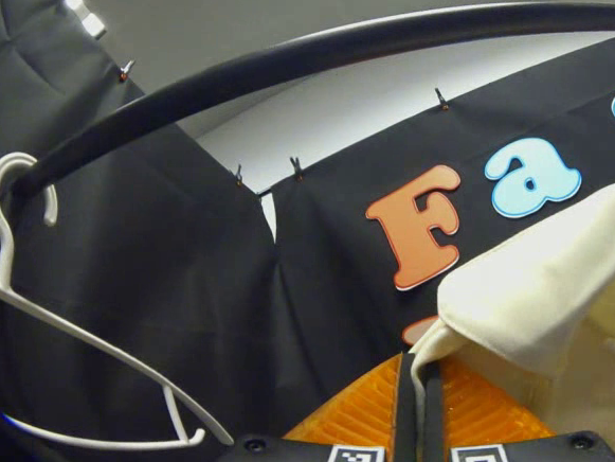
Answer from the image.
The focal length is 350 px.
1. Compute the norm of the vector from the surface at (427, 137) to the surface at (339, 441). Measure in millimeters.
Roughly 978 mm.
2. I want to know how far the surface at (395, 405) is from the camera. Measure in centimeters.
The depth is 9.6 cm.
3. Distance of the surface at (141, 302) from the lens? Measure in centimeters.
The depth is 56.2 cm.
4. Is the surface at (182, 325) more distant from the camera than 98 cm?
No.
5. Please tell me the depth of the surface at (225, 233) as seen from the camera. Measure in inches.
The camera is 35.1 in from the surface at (225, 233).
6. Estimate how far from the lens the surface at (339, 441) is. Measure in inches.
Estimated at 3.2 in.
